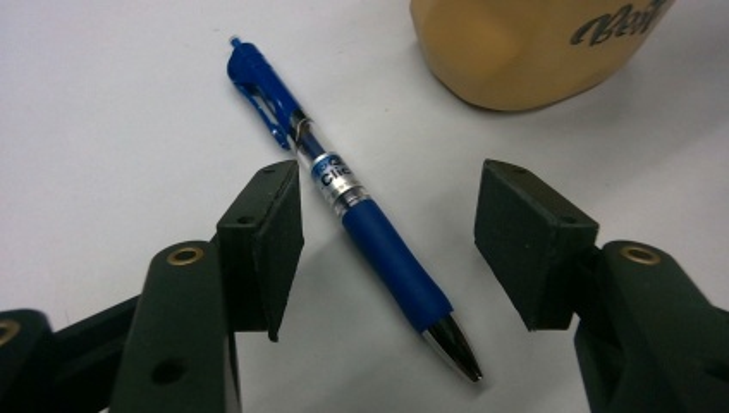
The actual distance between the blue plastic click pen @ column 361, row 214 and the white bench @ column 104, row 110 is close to one hundred seventeen millimetres.
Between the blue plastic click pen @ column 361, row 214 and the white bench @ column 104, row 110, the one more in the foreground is the blue plastic click pen.
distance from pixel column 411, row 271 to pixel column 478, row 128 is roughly sixty-two millimetres
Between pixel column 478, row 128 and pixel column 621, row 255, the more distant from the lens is pixel column 478, row 128.
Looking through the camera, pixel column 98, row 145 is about one hundred thirty-eight millimetres away.
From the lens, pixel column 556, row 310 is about seventy-four millimetres away.
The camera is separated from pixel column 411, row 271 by ninety-eight millimetres.
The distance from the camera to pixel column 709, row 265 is one hundred three millimetres.
